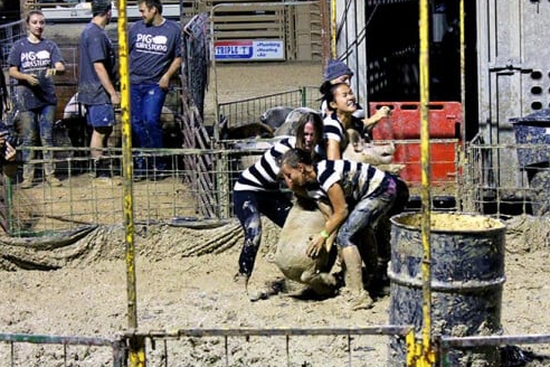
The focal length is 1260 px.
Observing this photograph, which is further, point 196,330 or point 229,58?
point 229,58

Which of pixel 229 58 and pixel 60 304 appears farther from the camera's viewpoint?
pixel 229 58

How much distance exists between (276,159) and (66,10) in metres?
7.95

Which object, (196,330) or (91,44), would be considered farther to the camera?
(91,44)

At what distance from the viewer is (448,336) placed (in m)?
6.63

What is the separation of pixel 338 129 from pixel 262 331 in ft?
12.1

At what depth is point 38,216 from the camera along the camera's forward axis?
1025cm

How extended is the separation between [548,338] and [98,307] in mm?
4236

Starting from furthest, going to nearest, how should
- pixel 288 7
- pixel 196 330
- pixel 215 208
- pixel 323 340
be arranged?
pixel 288 7
pixel 215 208
pixel 323 340
pixel 196 330

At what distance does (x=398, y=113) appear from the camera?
477 inches

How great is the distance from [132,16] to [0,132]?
7.79 meters

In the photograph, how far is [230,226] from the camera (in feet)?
32.6

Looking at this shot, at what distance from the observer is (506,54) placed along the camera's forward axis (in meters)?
11.9

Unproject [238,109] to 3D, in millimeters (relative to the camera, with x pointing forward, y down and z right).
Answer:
(18083, -1068, -522)

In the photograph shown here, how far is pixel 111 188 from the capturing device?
10.5 metres

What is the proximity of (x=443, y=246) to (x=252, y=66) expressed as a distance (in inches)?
666

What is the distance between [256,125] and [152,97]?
1.86 m

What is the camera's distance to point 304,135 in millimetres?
8277

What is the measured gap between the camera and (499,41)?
39.2 ft

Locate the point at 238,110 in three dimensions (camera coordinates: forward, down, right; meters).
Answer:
(18.02, -1.05, -0.52)

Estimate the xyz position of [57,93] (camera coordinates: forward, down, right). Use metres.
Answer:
(13.41, -0.96, -2.31)

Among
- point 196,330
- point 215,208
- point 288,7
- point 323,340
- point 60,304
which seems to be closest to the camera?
point 196,330

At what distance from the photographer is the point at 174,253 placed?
32.6ft
